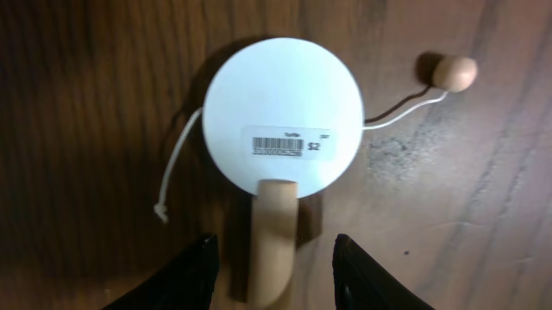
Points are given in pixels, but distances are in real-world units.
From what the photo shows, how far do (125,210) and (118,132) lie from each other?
0.093ft

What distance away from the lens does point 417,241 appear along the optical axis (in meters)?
0.113

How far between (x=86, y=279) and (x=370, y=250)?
0.362ft

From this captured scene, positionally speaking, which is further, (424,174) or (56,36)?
(424,174)

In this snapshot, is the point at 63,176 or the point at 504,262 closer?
the point at 63,176

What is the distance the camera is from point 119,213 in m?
0.100

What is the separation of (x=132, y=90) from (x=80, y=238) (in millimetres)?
58

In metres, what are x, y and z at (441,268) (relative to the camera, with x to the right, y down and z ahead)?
(0.070, 0.048, 0.116)

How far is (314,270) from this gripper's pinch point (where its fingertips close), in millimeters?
27

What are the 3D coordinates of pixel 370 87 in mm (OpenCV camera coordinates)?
(34, -23, 97)

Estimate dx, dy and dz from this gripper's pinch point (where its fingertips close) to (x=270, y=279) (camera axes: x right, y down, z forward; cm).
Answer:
(-0.1, 0.8, 0.0)

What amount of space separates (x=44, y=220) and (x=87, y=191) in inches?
0.76

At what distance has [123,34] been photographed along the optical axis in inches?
3.43

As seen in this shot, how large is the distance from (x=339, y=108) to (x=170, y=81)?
0.055m

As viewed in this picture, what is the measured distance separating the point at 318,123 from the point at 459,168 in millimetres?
62

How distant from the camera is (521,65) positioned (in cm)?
9.9

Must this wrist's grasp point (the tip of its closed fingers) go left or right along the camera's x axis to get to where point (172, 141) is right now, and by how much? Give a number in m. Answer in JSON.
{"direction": "left", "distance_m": 0.034}

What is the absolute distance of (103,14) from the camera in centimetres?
8.5

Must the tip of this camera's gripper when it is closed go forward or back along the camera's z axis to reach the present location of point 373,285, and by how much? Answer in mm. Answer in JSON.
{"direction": "back", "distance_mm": 31}

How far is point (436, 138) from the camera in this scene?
0.103m

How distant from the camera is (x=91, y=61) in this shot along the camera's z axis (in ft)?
0.289

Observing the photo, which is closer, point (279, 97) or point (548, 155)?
point (279, 97)

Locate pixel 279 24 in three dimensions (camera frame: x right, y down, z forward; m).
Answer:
(0.002, -0.042, 0.090)

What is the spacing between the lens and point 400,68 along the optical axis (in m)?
0.096

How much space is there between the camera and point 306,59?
0.277 ft
